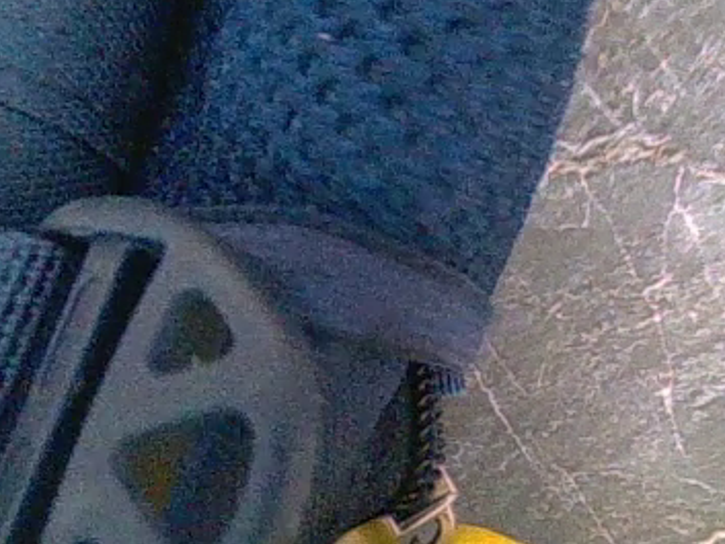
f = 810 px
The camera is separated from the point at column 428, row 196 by 0.074 m.
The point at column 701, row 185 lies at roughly 0.114 m from the camera.
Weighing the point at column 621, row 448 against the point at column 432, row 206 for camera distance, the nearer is the point at column 432, row 206.
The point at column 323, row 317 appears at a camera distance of 0.068 m.
